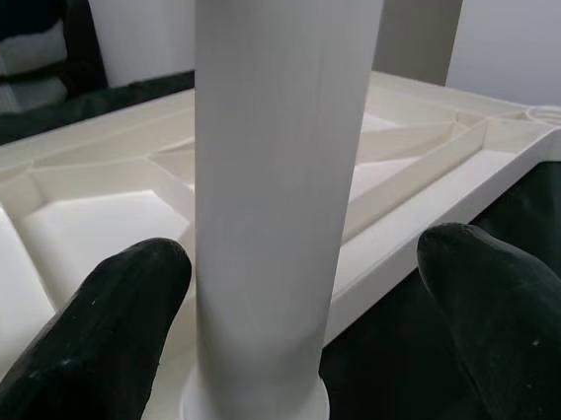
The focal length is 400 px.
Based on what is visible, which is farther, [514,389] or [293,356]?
[293,356]

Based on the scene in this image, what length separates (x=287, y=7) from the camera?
6.3cm

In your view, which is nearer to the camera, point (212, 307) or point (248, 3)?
point (248, 3)

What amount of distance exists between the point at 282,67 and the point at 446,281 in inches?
2.17

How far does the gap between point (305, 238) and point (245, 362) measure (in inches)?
1.29

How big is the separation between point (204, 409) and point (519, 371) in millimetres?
69

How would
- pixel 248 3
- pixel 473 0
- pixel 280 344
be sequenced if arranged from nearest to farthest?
pixel 248 3
pixel 280 344
pixel 473 0

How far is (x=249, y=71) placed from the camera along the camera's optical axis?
6.8cm

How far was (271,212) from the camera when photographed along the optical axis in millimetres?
77

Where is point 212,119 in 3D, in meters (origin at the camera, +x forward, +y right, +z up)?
(0.073, -0.013, 0.017)

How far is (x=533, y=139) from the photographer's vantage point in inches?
13.48

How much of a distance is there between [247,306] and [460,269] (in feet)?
0.14

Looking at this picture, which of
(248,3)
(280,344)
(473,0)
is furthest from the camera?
(473,0)

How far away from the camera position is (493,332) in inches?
2.81

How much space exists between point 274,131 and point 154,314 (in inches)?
1.56

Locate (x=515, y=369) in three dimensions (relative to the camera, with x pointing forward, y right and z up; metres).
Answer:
(0.066, 0.038, -0.026)

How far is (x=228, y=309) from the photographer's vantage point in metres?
0.09

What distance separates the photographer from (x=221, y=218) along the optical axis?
0.265 feet

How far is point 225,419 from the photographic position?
9.5cm

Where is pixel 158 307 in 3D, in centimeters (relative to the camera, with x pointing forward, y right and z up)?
(7.4, -2.3, -1.8)

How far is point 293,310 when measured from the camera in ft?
0.28

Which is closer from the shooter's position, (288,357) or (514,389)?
(514,389)

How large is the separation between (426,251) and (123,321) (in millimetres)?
66
